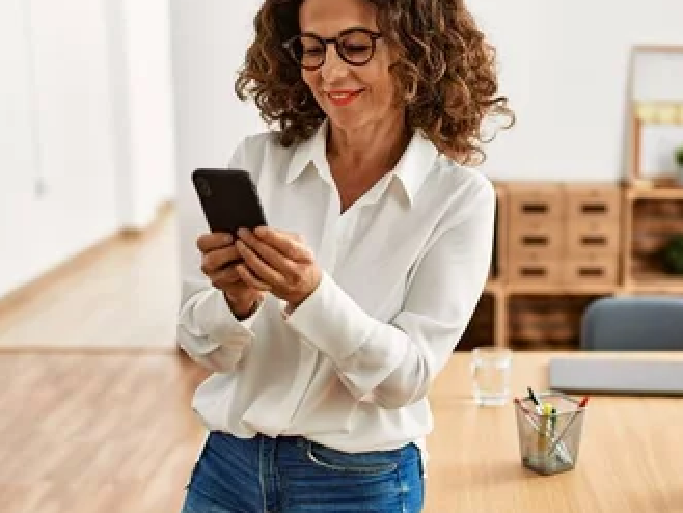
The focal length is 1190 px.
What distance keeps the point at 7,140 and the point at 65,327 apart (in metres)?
1.02

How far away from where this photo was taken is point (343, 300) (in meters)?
1.54

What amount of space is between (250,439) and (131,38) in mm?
6573

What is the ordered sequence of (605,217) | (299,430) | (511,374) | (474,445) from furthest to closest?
(605,217)
(511,374)
(474,445)
(299,430)

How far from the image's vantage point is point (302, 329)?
5.05 feet

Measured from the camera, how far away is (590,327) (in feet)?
9.95

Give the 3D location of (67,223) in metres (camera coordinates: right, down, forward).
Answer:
(-1.59, -0.19, 7.18)

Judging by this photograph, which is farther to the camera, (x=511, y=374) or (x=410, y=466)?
(x=511, y=374)

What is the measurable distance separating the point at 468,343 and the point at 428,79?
359cm

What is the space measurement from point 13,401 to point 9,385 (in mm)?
232

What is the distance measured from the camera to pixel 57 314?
243 inches

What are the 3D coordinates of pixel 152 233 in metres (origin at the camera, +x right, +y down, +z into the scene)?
(-1.29, -0.16, 8.39)

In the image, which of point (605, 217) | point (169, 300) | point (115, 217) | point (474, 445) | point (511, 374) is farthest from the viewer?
point (115, 217)

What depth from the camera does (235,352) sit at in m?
1.72

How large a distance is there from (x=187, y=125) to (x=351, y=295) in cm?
360

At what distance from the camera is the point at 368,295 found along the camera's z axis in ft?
5.58

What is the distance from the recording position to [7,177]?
6201mm

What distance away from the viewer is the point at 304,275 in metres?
1.51

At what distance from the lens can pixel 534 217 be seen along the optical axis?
4.85m

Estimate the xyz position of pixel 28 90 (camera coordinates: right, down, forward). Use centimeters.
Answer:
(-163, -87, 645)

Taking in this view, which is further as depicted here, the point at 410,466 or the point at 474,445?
the point at 474,445

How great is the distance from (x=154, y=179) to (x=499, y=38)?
4.28 meters

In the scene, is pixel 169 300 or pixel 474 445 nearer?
pixel 474 445
